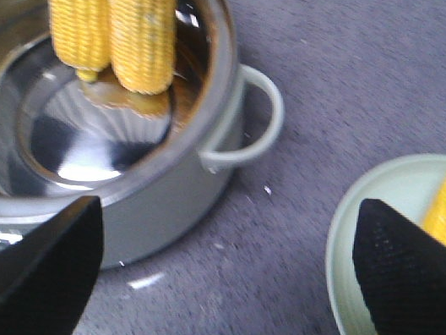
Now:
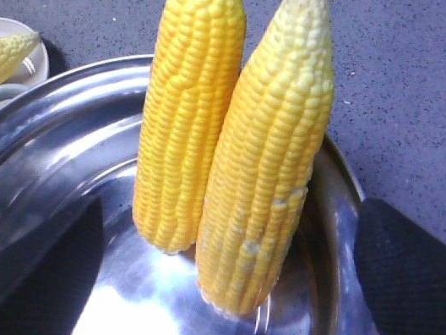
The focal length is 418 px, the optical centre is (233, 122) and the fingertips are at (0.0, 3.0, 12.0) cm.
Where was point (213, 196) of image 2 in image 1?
out of view
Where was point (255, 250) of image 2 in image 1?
[153, 22]
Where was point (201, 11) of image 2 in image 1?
out of view
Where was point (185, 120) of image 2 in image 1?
out of view
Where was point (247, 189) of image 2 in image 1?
out of view
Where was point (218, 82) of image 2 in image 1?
out of view
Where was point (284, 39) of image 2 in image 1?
out of view
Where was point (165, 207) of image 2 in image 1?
[81, 23]
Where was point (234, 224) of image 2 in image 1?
[135, 1]
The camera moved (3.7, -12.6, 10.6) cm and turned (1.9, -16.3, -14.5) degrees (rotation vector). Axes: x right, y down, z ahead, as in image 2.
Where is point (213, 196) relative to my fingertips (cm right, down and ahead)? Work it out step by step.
Match in image 1: out of view, so can't triangulate
Depth by eye ≈ 20.5 cm
Right of the camera = (x - centre x) × depth / focal length = (213 - 233) × 20.5 / 418 = -1.0 cm
Down from the camera = (y - centre y) × depth / focal length = (196 - 122) × 20.5 / 418 = 3.6 cm
From the fingertips = (right, down, depth) - fingertips = (-1.0, 3.6, 20.5) - (0.0, 3.0, 12.0) = (-1.0, 0.6, 8.5) cm
Between the fingers? no
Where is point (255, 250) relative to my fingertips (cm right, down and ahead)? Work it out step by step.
Match in image 1: (153, 22)
Lens distortion: small
Corrected for the turn = (153, 22) rotated by (-1.9, 16.3, 14.5) degrees = (297, 35)
Parallax in y = 35 - 250 = -215 px
Pixels from centre = 35 - 122 = -87 px
Depth = (focal length × move down - pixels from centre × move ahead) / parallax = (418 × (-12.6) - (-87) × 10.6) / (-215) = (-5266.8 - (-922.2)) / (-215) = -4344.6 / (-215) = 20.2 cm
Right of the camera = (x - centre x) × depth / focal length = (255 - 233) × 20.2 / 418 = 1.1 cm
Down from the camera = (y - centre y) × depth / focal length = (250 - 122) × 20.2 / 418 = 6.2 cm
From the fingertips = (right, down, depth) - fingertips = (1.1, 6.2, 20.2) - (0.0, 3.0, 12.0) = (1.1, 3.2, 8.2) cm
Between the fingers? no
